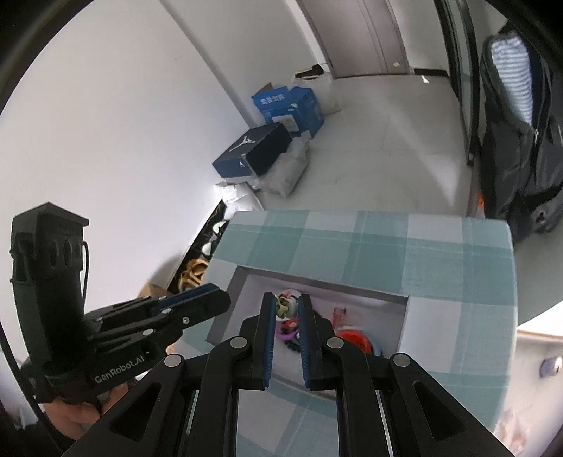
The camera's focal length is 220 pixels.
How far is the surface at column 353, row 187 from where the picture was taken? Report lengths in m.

approx. 0.884m

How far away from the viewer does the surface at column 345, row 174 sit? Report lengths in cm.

approx. 94.3cm

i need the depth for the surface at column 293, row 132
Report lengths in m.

approx. 1.228m

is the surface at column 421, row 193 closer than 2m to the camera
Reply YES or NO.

YES

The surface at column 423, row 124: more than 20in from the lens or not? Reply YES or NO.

YES

